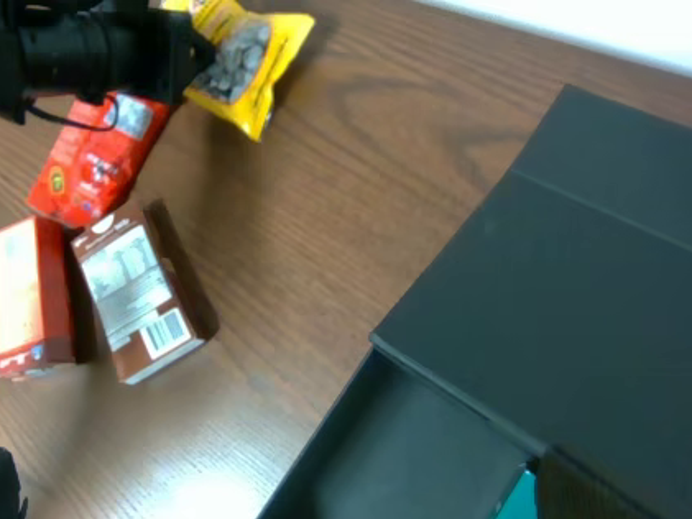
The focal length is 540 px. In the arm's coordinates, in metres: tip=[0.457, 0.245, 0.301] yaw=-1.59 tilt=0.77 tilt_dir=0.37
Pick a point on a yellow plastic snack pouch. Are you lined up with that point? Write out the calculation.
Yellow plastic snack pouch: at (258, 40)
Spot straight below the gripper: (425, 453)
Error right in the picture ≈ -0.111 m
Error up in the picture ≈ 0.343 m
Picture right, in the arm's axes = (cos(yaw), sin(yaw)) = (cos(-1.59), sin(-1.59)) = (-0.019, -1.000)
Picture up, in the arm's axes = (-sin(yaw), cos(yaw)) = (1.000, -0.019)
Move = error right · picture right + error up · picture up = -0.111 · (-0.019, -1.000) + 0.343 · (1.000, -0.019) = (0.345, 0.104) m
Target = tip + move = (0.457, 0.245) + (0.345, 0.104) = (0.802, 0.349) m
Length of the move = √(0.345² + 0.104²) = 0.360 m
Lined up (within 0.02 m)? 0.360 ≥ 0.02, so no
